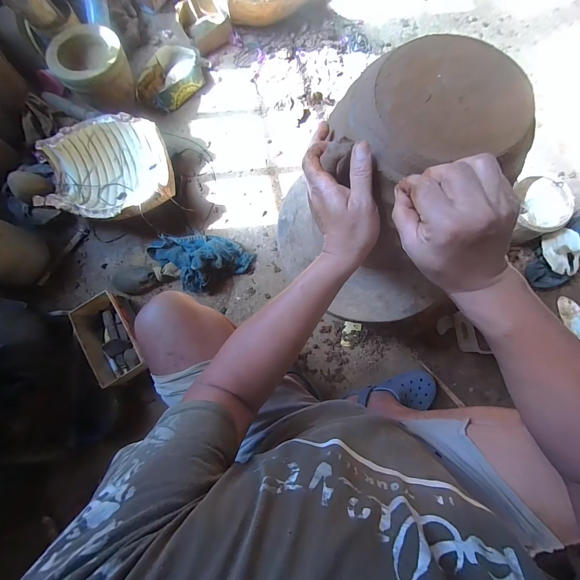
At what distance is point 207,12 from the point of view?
102.8 cm

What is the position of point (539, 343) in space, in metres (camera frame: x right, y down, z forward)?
(0.240, 0.051, 0.265)

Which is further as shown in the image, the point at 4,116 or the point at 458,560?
the point at 4,116

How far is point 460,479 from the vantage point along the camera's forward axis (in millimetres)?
438

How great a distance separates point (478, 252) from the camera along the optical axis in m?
0.242

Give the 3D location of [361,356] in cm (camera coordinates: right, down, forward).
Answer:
(20.8, 19.5, 80.7)

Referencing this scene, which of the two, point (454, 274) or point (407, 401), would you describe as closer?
point (454, 274)

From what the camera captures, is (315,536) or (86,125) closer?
(315,536)

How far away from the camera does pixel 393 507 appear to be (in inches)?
9.07

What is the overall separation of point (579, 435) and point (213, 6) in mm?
1523

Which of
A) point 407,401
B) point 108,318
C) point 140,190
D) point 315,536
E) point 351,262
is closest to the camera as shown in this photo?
point 315,536

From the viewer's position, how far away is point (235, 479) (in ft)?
0.750

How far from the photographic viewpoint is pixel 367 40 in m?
1.032

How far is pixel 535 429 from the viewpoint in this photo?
0.947 ft

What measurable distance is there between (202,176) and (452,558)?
1.017m

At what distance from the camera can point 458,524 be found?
22.1 centimetres

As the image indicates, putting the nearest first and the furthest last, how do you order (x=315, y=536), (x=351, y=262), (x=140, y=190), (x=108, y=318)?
1. (x=315, y=536)
2. (x=351, y=262)
3. (x=108, y=318)
4. (x=140, y=190)

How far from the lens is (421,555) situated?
17.9cm

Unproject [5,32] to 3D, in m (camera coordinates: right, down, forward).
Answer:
(-0.875, -0.792, 0.850)

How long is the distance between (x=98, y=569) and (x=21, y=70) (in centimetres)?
137.5

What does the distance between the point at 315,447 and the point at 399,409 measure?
41.9 cm

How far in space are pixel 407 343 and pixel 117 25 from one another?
1.455 m

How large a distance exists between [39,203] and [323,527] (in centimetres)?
95.5
